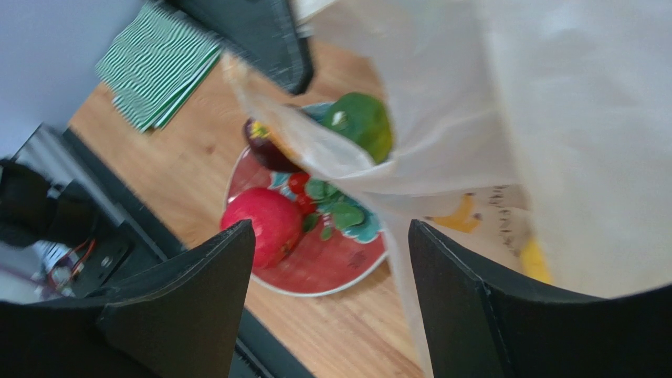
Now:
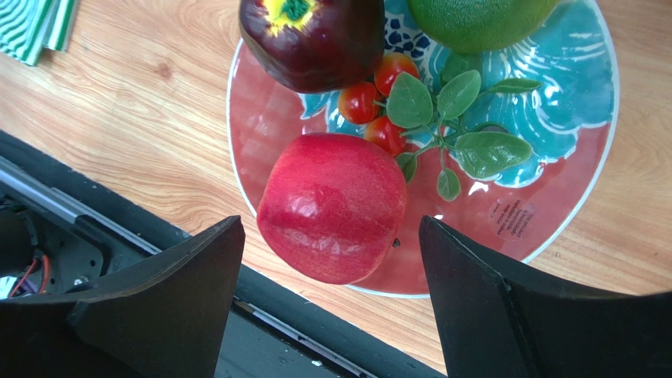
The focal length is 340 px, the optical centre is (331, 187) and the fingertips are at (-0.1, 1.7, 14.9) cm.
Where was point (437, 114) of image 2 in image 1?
[327, 192]
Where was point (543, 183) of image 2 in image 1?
[375, 242]
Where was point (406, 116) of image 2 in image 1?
[314, 192]
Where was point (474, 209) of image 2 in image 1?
[341, 252]
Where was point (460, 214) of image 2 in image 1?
[333, 253]
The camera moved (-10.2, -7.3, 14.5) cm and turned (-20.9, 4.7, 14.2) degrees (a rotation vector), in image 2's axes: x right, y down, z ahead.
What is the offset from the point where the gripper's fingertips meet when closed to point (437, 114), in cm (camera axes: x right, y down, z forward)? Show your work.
Same point in image 1: (327, 192)
Lens distortion: small
With the camera's turn undone = (327, 192) rotated by (20.9, -4.7, -14.2) degrees = (283, 68)
Parallax in x = 283 − 437 = -154 px
Pixels from centre = 283 − 331 = -48 px
Depth = (focal length × move right − pixels from centre × move ahead) / parallax = (340 × (-10.2) − (-48) × 14.5) / (-154) = (-3468 − (-696)) / (-154) = -2772 / (-154) = 18.0 cm
Right of the camera = (x − centre x) × depth / focal length = (437 − 331) × 18.0 / 340 = 5.6 cm
Down from the camera = (y − centre y) × depth / focal length = (114 − 187) × 18.0 / 340 = -3.9 cm
Offset = (right, down, depth) − fingertips = (5.6, -3.9, 18.0) − (-0.1, 1.7, 14.9) = (5.7, -5.6, 3.1) cm
Would the fingertips close on that exact spot? no
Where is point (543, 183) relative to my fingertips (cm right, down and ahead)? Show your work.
Same point in image 1: (375, 242)
Lens distortion: small
With the camera's turn undone = (375, 242) rotated by (20.9, -4.7, -14.2) degrees = (344, 109)
Parallax in x = 344 − 543 = -199 px
Pixels from centre = 344 − 331 = 13 px
Depth = (focal length × move right − pixels from centre × move ahead) / parallax = (340 × (-10.2) − 13 × 14.5) / (-199) = (-3468 − 188.5) / (-199) = -3656.5 / (-199) = 18.4 cm
Right of the camera = (x − centre x) × depth / focal length = (543 − 331) × 18.4 / 340 = 11.5 cm
Down from the camera = (y − centre y) × depth / focal length = (183 − 187) × 18.4 / 340 = -0.2 cm
Offset = (right, down, depth) − fingertips = (11.5, -0.2, 18.4) − (-0.1, 1.7, 14.9) = (11.6, -1.9, 3.5) cm
Would the fingertips close on that exact spot? no
